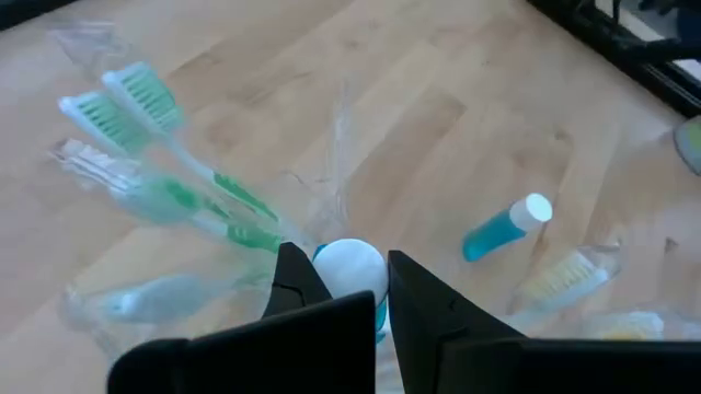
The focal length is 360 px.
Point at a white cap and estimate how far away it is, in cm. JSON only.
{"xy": [531, 209], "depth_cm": 26.2}
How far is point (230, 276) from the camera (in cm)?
27.0
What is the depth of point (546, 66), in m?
0.501
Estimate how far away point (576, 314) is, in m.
0.341
